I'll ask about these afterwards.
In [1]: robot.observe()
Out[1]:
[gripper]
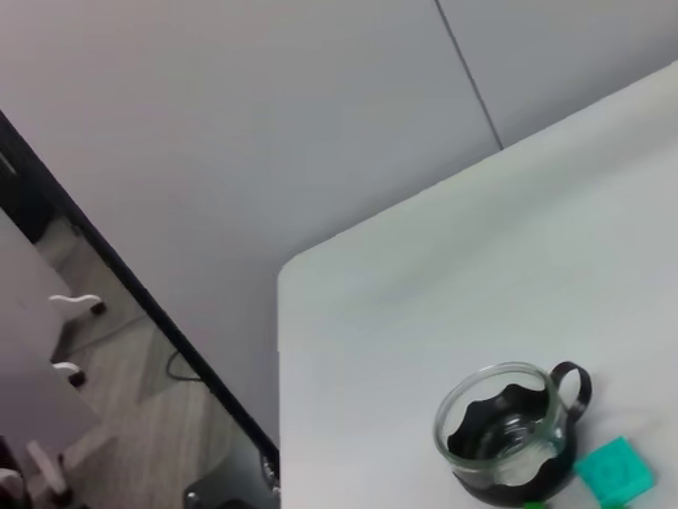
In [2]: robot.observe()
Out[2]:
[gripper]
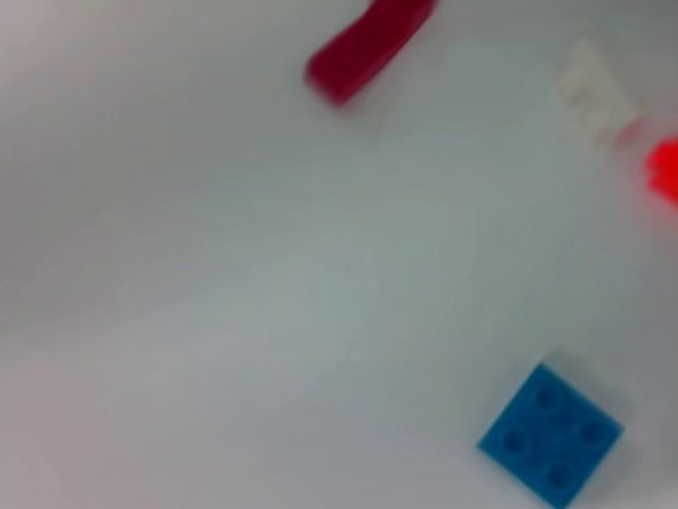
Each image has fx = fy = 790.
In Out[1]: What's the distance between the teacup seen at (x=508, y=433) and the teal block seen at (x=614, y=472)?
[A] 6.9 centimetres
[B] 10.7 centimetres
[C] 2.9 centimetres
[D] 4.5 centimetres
[A]
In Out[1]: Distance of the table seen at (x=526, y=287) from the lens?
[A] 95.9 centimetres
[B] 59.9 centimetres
[B]
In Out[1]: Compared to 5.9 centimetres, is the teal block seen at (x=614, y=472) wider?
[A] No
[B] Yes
[A]
